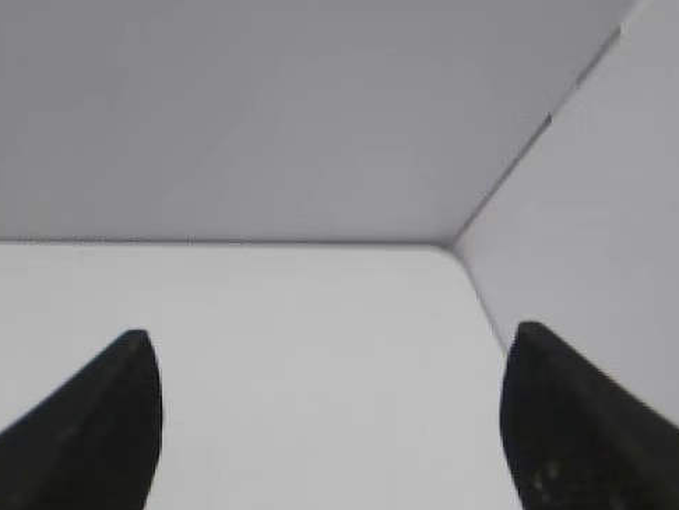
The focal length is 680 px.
What is the Euclidean distance between the point at [281, 308] and the point at [308, 84], in cm? approx. 14.6 cm
What distance is there between the point at [164, 236] and the point at [59, 161], in cm? approx. 8.9 cm
What is the distance between the camera and the point at [308, 84], in cm? approx. 36.4 cm
Which one is less deep in the scene, the point at [576, 457] or the point at [369, 285]? the point at [576, 457]
Can you estimate how far the point at [127, 193] is from the point at [576, 457], in cm? approx. 34.9 cm
